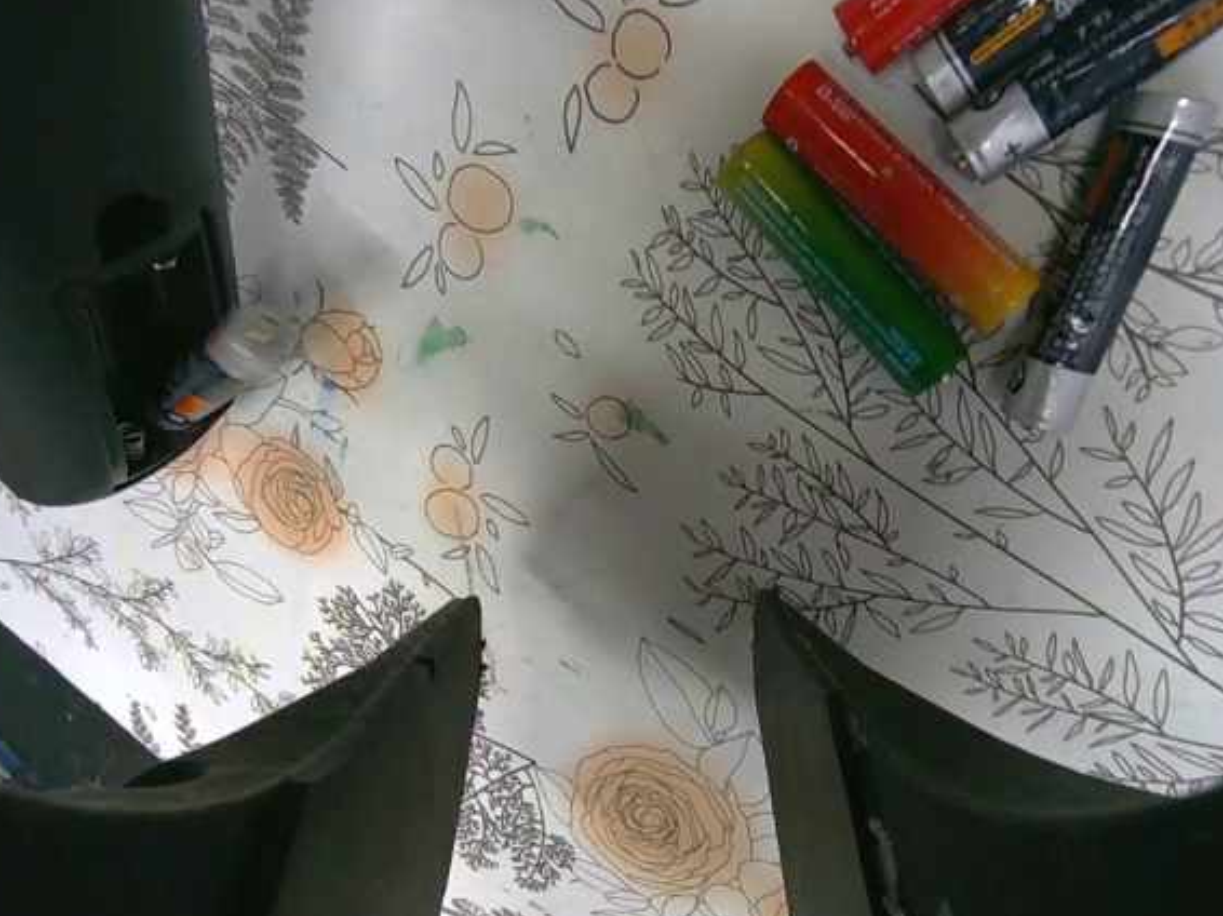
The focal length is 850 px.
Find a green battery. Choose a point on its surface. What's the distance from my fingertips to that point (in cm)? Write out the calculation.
Where the fingertips would meet: at (617, 617), depth ≈ 14.9 cm
Green battery: at (848, 271), depth ≈ 11.6 cm
Forward = object depth - fingertip depth = 11.6 - 14.9 = -3.3 cm
Right of the fingertips ≈ 3.2 cm
Down from the fingertips ≈ -5.2 cm
Straight-line distance = √(forward² + right² + down²) = √((-3.3)² + 3.2² + (-5.2)²) = 6.9 cm
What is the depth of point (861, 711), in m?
0.093
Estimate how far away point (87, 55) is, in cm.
9.8
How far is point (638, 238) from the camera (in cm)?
13.6
